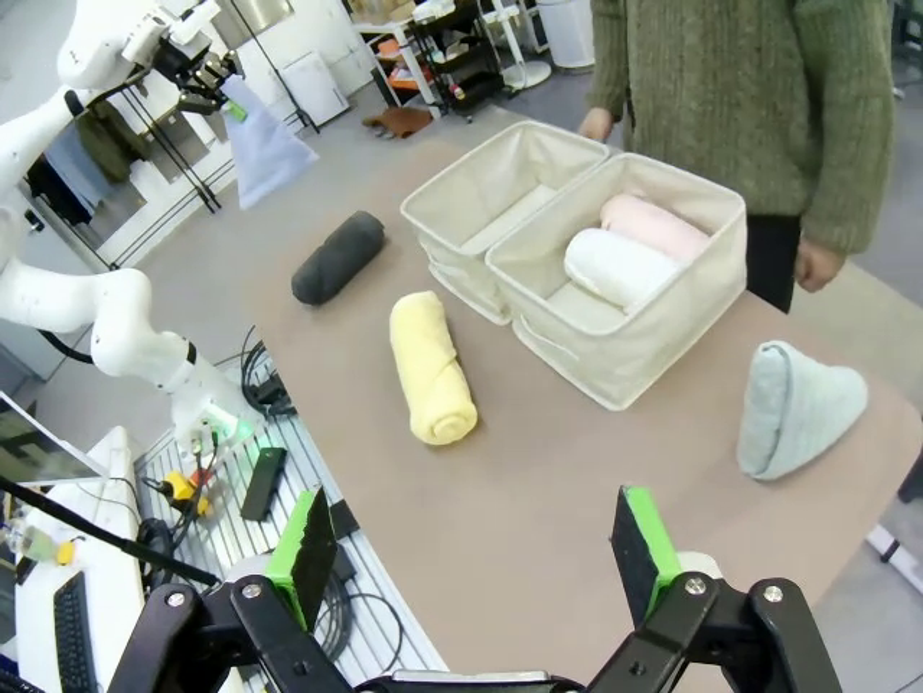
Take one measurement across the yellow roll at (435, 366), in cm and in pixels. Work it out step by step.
Actual size: about 7.8 cm
Opposite edges: (400, 378), (457, 360)
Size in pixels = sqrt((457 - 400)^2 + (378 - 360)^2) = 60 px
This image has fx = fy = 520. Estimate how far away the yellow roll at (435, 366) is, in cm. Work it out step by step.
Depth = focal length * actual size / size in pixels = 520 * 7.8 / 60 = 67.6 cm
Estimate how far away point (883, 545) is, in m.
1.04
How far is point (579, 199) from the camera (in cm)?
68.7
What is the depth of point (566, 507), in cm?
57.3
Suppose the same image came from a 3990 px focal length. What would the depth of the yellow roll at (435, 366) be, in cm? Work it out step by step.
Depth = focal length * actual size / size in pixels = 3990 * 7.8 / 60 = 518.7 cm
